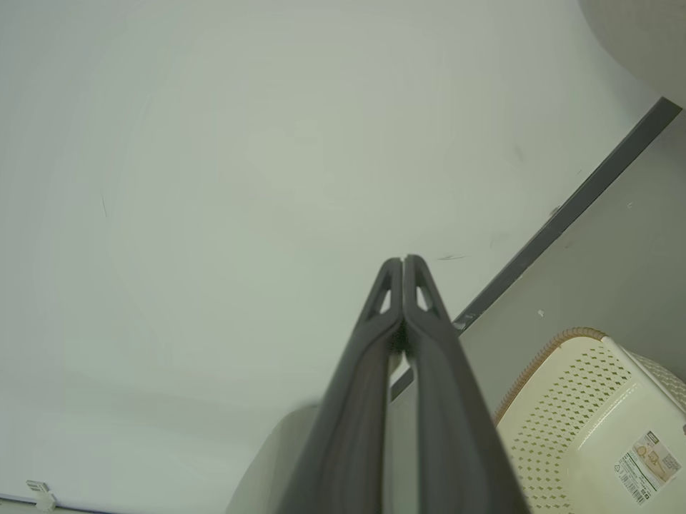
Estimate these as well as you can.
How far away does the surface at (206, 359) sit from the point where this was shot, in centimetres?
It's roughly 81.7cm from the lens.
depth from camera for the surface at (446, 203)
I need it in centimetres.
It's about 61.9cm away.
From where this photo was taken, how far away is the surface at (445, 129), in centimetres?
Its depth is about 51.4cm.
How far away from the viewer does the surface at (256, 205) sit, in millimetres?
Close to 644mm.
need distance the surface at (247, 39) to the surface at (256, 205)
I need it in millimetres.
Best guess: 267mm.
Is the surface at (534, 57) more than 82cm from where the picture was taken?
no
